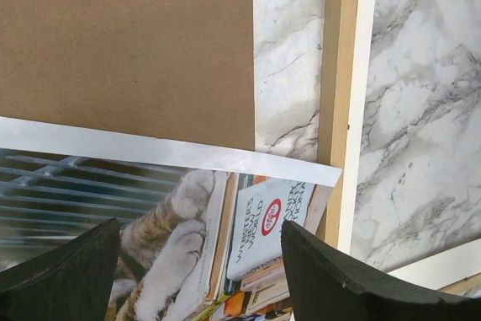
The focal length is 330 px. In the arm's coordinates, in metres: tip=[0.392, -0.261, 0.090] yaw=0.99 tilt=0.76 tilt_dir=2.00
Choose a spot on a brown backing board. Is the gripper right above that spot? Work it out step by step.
Brown backing board: at (147, 57)
Where the gripper would land: (155, 191)
Gap right in the picture: about -0.002 m
Gap up in the picture: about 0.079 m
Picture right, in the arm's axes = (cos(yaw), sin(yaw)) = (cos(0.99), sin(0.99)) = (0.549, 0.836)
Picture up, in the arm's axes = (-sin(yaw), cos(yaw)) = (-0.836, 0.549)
Move = gap right * picture right + gap up * picture up = -0.002 * (0.549, 0.836) + 0.079 * (-0.836, 0.549) = (-0.067, 0.042) m
Goal = tip + move = (0.392, -0.261) + (-0.067, 0.042) = (0.325, -0.219) m
Distance to move = sqrt((-0.067)^2 + 0.042^2) = 0.079 m
Lined up (within 0.02 m)? 0.079 >= 0.02, so no
